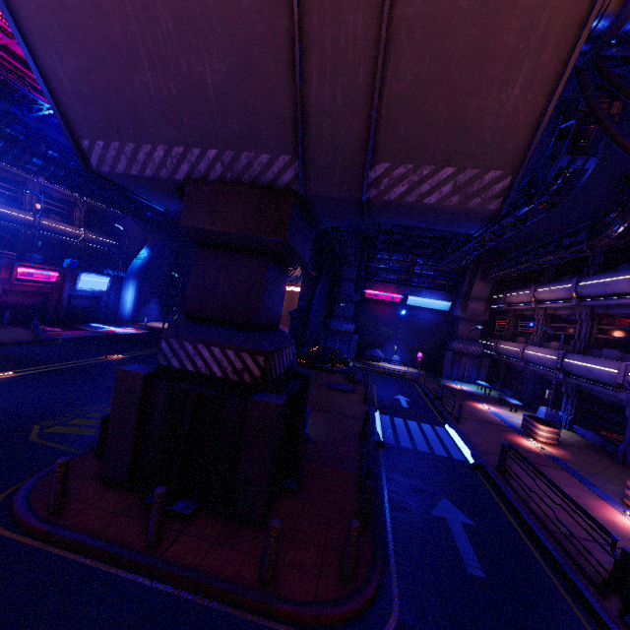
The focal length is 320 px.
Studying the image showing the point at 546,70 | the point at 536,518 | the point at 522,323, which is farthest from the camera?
the point at 522,323

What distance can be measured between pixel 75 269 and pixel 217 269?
27.8 metres

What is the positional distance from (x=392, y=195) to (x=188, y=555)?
810 cm

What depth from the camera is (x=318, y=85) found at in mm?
5723

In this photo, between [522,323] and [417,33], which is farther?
[522,323]

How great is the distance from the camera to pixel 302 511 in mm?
7523

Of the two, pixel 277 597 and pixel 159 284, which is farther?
pixel 159 284

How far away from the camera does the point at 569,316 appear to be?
21.6 meters

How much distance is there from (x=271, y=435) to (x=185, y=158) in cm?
657

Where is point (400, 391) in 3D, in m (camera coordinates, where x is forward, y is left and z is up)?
(23.20, -6.27, -5.62)

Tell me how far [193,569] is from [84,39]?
33.0ft

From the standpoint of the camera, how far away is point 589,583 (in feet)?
22.2

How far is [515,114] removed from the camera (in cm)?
536

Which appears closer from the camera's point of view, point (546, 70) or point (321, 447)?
point (546, 70)

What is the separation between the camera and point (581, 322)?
19.7 metres

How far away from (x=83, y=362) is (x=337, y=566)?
56.4ft

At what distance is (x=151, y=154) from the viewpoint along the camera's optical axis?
24.4 ft

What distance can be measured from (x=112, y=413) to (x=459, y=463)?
39.3 feet

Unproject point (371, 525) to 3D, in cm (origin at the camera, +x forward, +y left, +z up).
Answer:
(745, -134, -497)

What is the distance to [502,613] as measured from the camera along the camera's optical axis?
5.87 m

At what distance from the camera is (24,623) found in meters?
4.41

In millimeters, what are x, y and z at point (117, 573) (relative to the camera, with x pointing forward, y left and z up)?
(5387, 3375, -4419)

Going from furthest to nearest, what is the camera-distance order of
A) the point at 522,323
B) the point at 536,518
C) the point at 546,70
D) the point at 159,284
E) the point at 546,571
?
the point at 159,284 > the point at 522,323 > the point at 536,518 > the point at 546,571 > the point at 546,70
